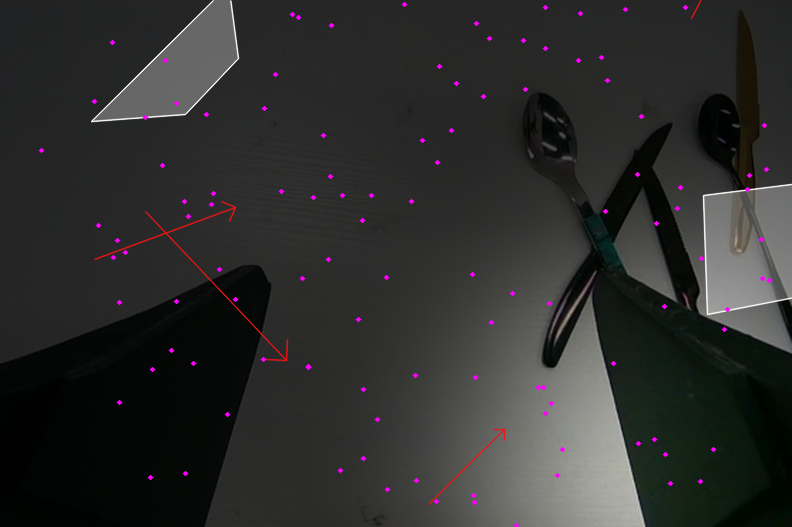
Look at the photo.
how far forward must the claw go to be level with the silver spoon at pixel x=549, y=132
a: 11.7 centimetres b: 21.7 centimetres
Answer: b: 21.7 centimetres
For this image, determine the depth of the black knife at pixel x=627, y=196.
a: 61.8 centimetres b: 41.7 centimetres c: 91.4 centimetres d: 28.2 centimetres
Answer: b: 41.7 centimetres
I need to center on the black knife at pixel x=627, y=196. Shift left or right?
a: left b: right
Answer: b: right
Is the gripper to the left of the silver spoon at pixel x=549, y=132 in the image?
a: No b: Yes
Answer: b: Yes
